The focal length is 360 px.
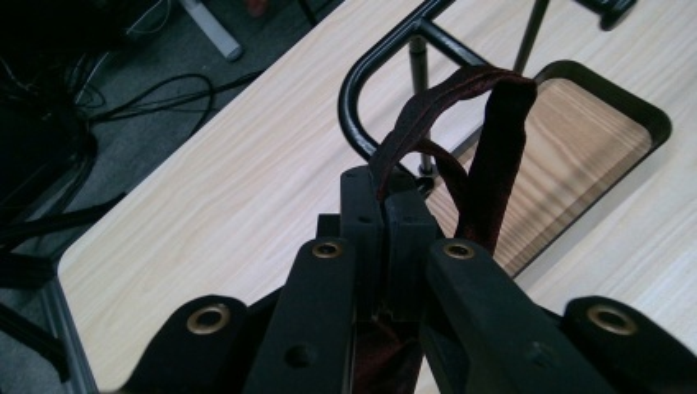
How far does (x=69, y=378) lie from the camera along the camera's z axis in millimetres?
1044

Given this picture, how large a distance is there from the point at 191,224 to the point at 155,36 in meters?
1.491

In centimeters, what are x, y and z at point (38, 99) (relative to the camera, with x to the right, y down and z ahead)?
(-115.2, -36.5, 131.5)

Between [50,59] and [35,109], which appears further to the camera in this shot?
[50,59]

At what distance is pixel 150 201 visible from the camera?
39.2 cm

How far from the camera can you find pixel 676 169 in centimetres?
26.6

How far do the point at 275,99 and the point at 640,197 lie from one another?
343 mm

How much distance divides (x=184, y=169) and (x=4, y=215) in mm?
1340

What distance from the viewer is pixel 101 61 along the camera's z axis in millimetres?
1543

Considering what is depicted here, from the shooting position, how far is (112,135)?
137.3 cm

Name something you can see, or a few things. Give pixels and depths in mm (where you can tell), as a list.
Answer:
- black hook rack (349, 94): 141 mm
- thin strap (493, 140)

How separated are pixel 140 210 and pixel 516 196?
380 millimetres

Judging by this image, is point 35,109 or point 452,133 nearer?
point 452,133

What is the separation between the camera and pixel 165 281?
0.353 m

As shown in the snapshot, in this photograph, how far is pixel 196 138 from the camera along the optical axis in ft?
1.329

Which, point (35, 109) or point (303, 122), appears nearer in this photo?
point (303, 122)

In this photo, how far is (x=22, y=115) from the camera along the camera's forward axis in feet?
3.948

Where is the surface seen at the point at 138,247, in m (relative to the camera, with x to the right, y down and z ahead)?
(-0.222, 0.053, 0.375)
